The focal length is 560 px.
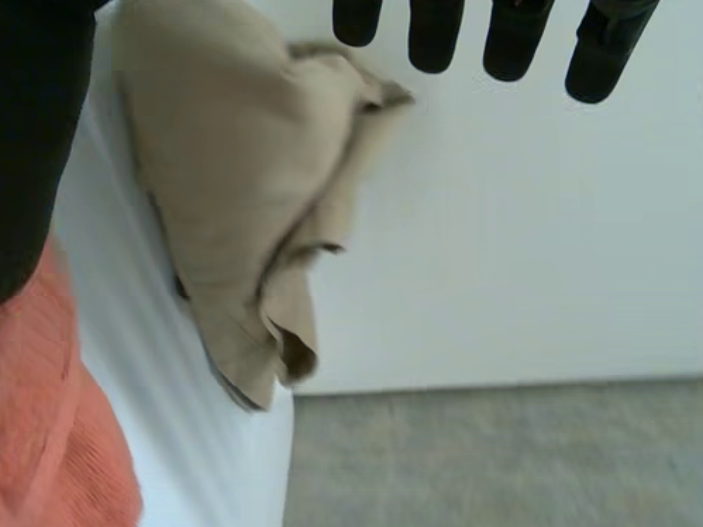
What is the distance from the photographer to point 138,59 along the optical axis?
0.284 metres

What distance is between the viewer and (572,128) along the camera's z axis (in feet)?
1.716

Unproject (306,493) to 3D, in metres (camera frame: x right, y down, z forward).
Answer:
(-0.057, 0.289, 0.690)

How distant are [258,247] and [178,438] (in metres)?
0.150

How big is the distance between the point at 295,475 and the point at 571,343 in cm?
39.2

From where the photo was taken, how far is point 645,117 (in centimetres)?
51.5

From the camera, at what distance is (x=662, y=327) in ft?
2.284

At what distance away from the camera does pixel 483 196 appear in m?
0.572

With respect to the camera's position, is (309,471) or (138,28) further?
(309,471)

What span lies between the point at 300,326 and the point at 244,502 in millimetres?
212

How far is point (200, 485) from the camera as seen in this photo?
1.347 feet

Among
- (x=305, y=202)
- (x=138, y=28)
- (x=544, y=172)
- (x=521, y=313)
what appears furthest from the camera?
(x=521, y=313)

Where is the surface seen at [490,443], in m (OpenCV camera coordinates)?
(0.179, 0.232, 0.718)

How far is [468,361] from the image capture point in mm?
742

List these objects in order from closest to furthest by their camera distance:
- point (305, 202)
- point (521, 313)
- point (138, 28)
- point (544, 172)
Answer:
point (138, 28) < point (305, 202) < point (544, 172) < point (521, 313)

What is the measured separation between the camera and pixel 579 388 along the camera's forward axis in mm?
767

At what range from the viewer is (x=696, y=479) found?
0.650 metres

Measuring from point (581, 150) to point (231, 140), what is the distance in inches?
14.80

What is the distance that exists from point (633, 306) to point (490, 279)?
0.595 ft

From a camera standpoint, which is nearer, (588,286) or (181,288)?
(181,288)

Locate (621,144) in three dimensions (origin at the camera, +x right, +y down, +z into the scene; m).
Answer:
(0.255, -0.113, 0.532)

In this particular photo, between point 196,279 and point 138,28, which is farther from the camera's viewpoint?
point 196,279

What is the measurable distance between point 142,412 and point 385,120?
9.83 inches
